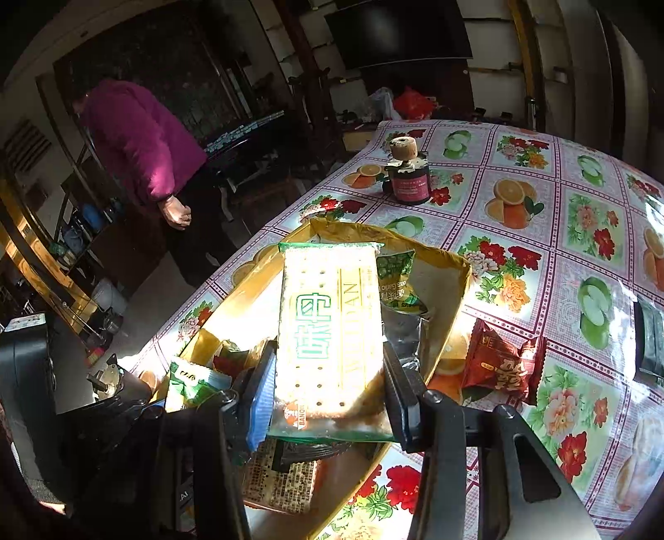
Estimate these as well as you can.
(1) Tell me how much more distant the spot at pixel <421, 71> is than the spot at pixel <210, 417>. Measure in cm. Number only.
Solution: 145
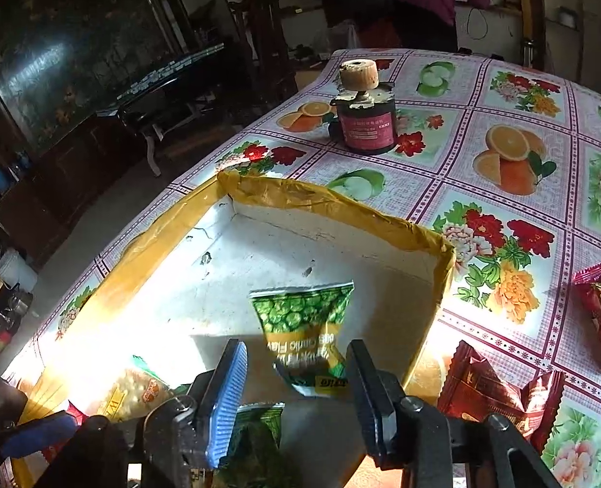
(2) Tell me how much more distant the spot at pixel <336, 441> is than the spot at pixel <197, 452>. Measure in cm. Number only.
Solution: 6
